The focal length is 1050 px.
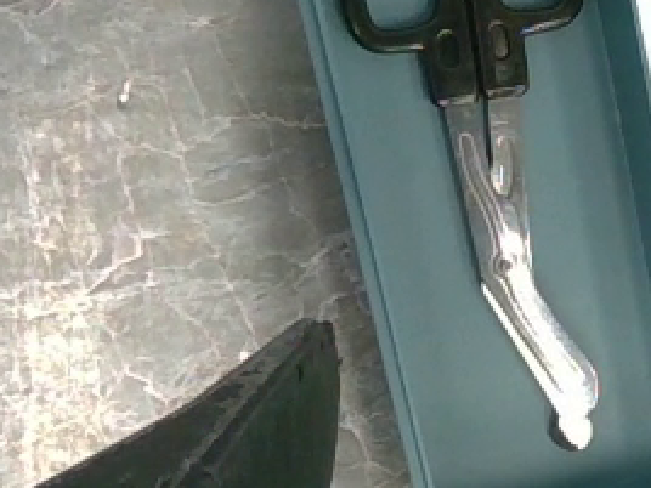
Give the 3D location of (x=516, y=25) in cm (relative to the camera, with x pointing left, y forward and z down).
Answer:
(-4.8, 26.1, -5.5)

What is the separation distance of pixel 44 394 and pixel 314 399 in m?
0.156

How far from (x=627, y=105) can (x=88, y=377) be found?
0.497ft

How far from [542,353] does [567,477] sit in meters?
0.038

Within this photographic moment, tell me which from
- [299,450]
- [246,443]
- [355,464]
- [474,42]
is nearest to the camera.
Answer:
[246,443]

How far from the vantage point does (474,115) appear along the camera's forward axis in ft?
0.876

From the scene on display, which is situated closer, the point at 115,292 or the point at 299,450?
the point at 299,450

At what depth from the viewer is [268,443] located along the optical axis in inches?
4.40

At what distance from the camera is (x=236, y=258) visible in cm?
27.2

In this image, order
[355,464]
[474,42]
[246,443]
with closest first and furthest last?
[246,443] < [474,42] < [355,464]

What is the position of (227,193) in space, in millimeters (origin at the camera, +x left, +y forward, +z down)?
(23, 269, -13)

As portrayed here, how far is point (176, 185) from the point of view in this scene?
0.268m

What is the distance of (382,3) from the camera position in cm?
26.3

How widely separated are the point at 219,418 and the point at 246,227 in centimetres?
16.4

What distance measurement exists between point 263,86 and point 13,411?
0.099 m

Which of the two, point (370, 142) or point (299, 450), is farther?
point (370, 142)

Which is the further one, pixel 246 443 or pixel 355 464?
pixel 355 464

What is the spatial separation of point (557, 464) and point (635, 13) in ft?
0.408

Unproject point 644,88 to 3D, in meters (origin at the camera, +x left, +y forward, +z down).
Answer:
(-0.079, 0.252, -0.039)

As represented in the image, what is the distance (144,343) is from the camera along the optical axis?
0.274 metres

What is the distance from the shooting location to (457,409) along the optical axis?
282 mm

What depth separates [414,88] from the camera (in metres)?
0.268

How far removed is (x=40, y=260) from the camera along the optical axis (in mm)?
269
